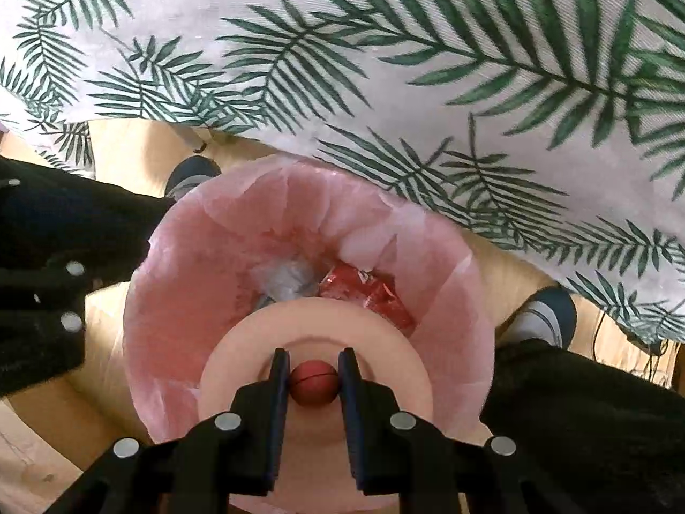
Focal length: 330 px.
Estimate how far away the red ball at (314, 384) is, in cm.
11.2
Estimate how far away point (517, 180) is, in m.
0.137
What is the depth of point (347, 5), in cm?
8.7
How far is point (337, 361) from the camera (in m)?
0.125
